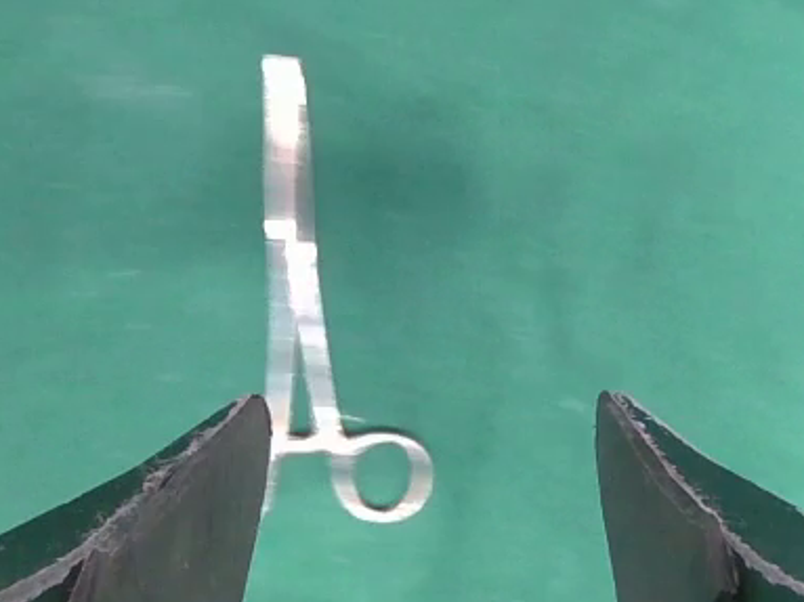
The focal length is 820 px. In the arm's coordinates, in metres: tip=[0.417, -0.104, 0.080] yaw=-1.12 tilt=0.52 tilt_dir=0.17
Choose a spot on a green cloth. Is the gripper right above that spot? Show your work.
Green cloth: at (725, 74)
Spot straight below the gripper: (405, 285)
Error right in the image ≈ 0.079 m
Error up in the image ≈ 0.052 m
Image right, in the arm's axes = (cos(yaw), sin(yaw)) = (cos(-1.12), sin(-1.12)) = (0.436, -0.900)
Image up, in the arm's axes = (-sin(yaw), cos(yaw)) = (0.900, 0.436)
Move = error right · image right + error up · image up = 0.079 · (0.436, -0.900) + 0.052 · (0.900, 0.436) = (0.081, -0.048) m
Goal = tip + move = (0.417, -0.104) + (0.081, -0.048) = (0.498, -0.152) m
Length of the move = √(0.081² + (-0.048)²) = 0.094 m
Lined up (within 0.02 m)? 0.094 ≥ 0.02, so no
